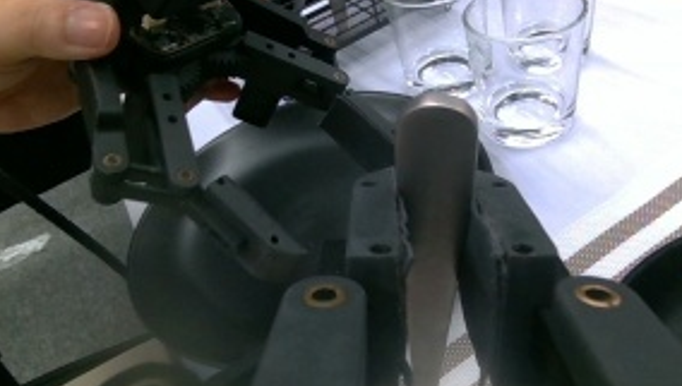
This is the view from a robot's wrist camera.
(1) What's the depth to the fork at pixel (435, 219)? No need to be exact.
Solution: 10 cm
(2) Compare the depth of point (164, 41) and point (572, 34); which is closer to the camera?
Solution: Point (164, 41)
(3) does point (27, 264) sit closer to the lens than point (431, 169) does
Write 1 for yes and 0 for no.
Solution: 0
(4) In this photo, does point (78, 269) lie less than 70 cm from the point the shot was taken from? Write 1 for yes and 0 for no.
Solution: 0
